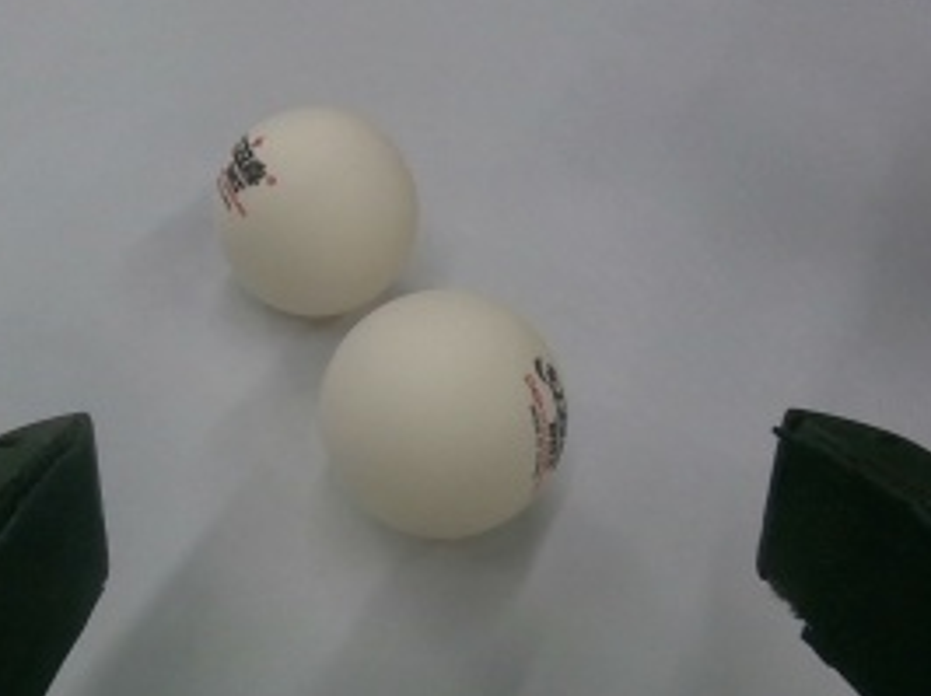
- For a two-finger grasp, how wide is the ping-pong ball near (442, 386)? [meters]
- around 0.037 m
